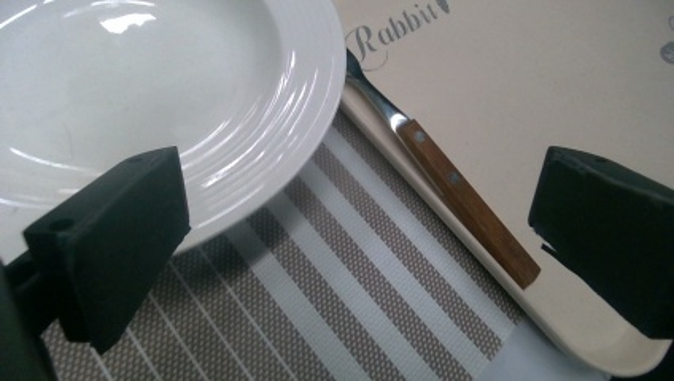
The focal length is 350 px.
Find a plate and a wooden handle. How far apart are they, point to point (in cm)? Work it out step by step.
Plate: pixel (204, 75), depth ≈ 17.9 cm
Wooden handle: pixel (461, 199), depth ≈ 16.9 cm
Difference in the image plane ≈ 14.5 cm
Depth difference = 17.9 − 16.9 = 1.0 cm
Straight-line distance = √(difference in the image plane² + depth difference²) = √(14.5² + 1.0²) = 14.5 cm
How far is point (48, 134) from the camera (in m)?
0.152
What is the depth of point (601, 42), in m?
0.255
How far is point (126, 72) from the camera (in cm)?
17.3
